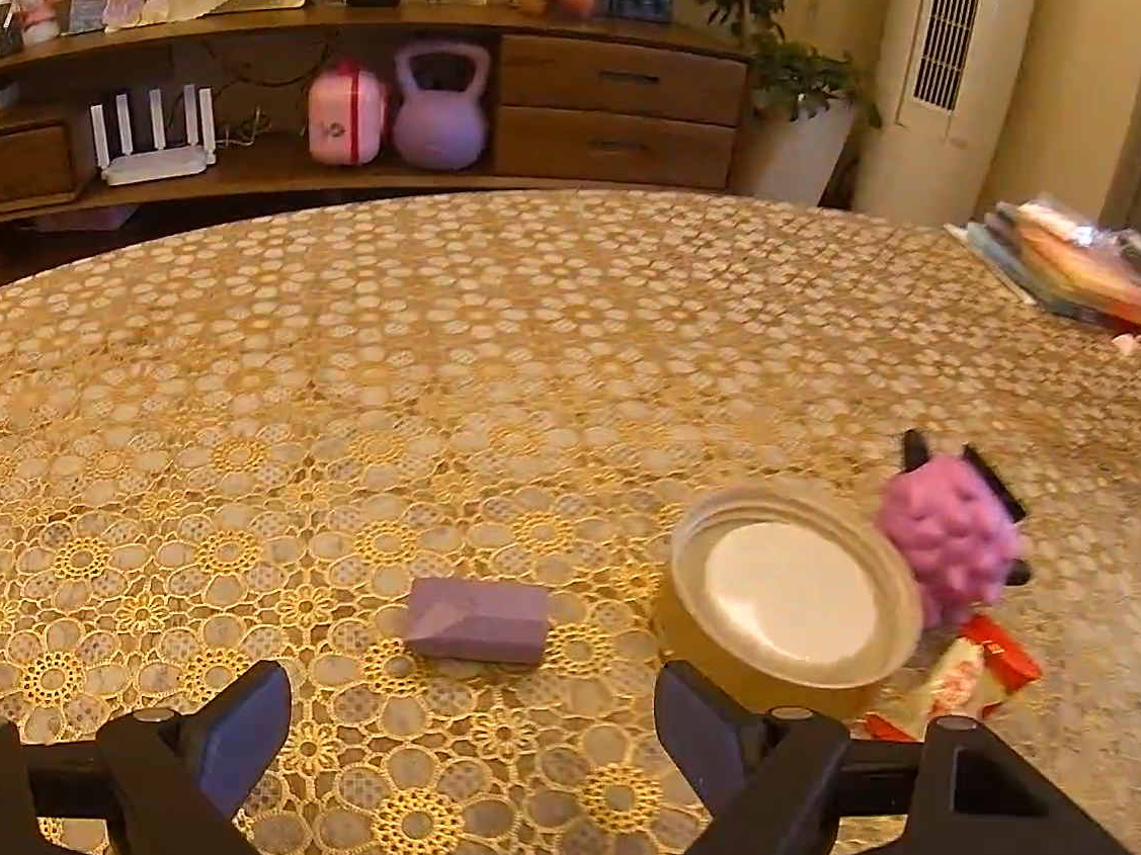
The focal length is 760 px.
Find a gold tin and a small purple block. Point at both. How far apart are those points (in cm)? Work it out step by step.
Gold tin: pixel (792, 603), depth ~ 19.4 cm
Small purple block: pixel (478, 620), depth ~ 19.6 cm
Offset across the image ~ 8.6 cm
Depth offset = 19.6 - 19.4 = 0.2 cm
Straight-line distance = sqrt(offset across the image**2 + depth offset**2) = sqrt(8.6**2 + 0.2**2) = 8.6 cm
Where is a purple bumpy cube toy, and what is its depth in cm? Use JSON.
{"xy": [951, 544], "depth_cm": 19.3}
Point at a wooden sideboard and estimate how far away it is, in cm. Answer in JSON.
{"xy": [280, 112], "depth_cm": 151.4}
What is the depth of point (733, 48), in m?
1.322
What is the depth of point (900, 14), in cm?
125.1
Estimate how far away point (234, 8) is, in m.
1.310
